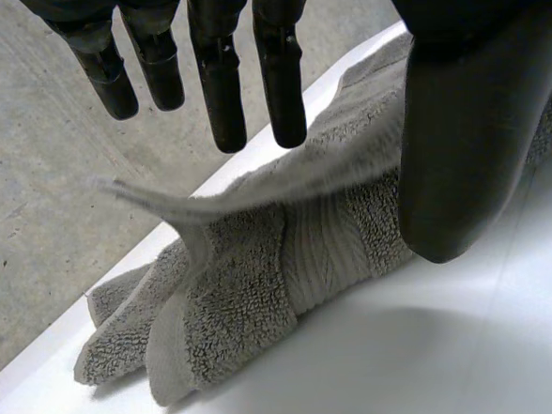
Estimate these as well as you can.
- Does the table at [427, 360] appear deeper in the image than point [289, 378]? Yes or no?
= no
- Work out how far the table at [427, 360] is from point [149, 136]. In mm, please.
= 584
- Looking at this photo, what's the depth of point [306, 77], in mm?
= 853
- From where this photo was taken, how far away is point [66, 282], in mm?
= 518
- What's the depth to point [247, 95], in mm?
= 746
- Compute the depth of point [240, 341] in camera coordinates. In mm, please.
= 162
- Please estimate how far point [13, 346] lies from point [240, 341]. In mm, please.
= 466
